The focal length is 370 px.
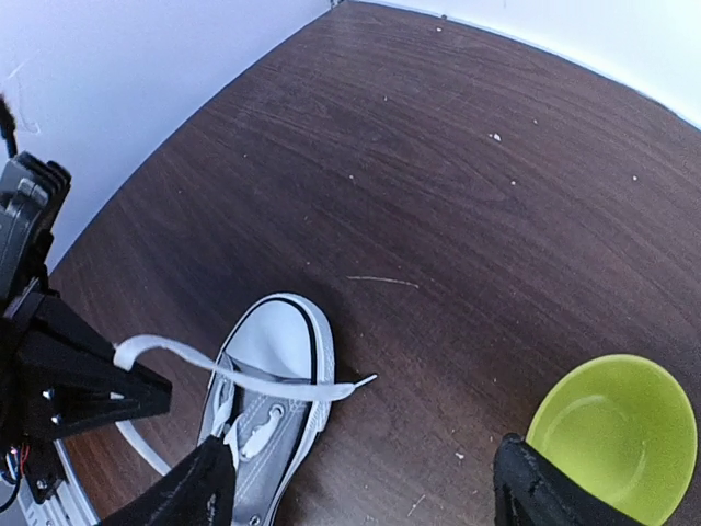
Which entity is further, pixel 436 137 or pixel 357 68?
pixel 357 68

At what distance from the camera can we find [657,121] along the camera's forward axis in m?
0.286

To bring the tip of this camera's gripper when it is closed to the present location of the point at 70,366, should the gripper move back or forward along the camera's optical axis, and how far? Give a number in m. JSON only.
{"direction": "forward", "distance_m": 0.035}

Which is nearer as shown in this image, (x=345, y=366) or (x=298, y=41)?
(x=345, y=366)

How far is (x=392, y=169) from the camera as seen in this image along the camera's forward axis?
0.326 metres

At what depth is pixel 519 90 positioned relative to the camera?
0.339 meters

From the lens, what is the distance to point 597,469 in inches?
6.94

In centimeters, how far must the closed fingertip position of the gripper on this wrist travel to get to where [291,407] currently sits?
13.0

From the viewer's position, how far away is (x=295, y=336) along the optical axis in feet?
0.748

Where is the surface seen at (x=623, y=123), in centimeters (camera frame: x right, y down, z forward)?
(27.4, -14.1, 29.4)

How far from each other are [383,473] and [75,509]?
0.321 metres

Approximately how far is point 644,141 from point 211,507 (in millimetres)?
424

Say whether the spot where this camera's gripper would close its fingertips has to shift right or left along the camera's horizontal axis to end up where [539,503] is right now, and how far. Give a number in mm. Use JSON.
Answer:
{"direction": "right", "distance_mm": 38}

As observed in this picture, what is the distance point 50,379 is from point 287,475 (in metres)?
0.153

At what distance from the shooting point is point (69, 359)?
12.8 cm

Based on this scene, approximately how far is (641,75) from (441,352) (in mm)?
383

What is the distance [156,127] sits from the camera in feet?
1.435

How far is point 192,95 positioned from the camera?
45.3 cm

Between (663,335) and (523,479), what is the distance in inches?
9.18

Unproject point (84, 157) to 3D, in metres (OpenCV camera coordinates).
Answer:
(-0.357, -0.137, 0.387)

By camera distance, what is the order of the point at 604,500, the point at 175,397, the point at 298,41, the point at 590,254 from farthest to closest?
1. the point at 298,41
2. the point at 175,397
3. the point at 590,254
4. the point at 604,500

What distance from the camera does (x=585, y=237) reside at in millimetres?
256

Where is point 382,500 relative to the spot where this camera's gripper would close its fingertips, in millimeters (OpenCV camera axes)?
(16, 103, 118)

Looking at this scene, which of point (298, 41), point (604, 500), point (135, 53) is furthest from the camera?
point (298, 41)

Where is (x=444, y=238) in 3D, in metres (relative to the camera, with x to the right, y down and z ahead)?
(0.069, -0.018, 0.284)

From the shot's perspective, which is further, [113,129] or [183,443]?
[113,129]

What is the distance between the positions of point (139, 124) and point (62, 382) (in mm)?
415
